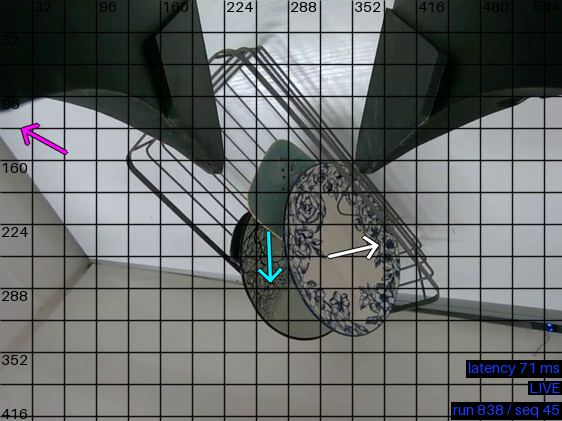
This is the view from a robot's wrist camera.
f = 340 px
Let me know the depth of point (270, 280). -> 44.7 cm
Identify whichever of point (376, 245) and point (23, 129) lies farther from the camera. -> Point (23, 129)
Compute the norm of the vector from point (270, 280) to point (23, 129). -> 60.1 cm
